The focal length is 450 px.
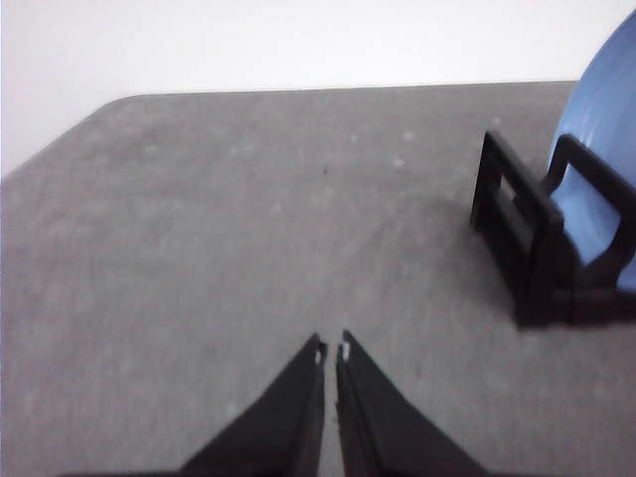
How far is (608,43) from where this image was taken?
326mm

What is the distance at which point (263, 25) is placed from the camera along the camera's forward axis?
2.157ft

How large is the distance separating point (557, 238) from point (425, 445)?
199mm

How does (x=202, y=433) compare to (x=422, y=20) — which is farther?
(x=422, y=20)

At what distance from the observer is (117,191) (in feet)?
1.488

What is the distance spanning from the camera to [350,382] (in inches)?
3.79

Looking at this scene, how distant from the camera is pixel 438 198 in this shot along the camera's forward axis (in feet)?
1.344

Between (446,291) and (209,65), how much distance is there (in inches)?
21.76

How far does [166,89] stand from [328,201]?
0.438m

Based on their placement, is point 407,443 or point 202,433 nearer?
point 407,443

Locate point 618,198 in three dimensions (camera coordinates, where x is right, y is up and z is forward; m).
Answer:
(0.165, 0.023, 0.259)

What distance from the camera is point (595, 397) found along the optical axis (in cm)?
23.4

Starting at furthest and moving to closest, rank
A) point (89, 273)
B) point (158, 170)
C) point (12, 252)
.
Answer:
point (158, 170) → point (12, 252) → point (89, 273)

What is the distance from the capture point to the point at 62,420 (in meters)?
0.239

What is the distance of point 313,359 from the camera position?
107 millimetres

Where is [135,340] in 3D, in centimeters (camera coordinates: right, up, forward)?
(-12.3, -6.5, 28.5)

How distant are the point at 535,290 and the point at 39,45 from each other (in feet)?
2.514

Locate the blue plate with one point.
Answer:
(596, 149)

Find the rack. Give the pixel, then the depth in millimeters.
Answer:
(527, 248), 265 millimeters
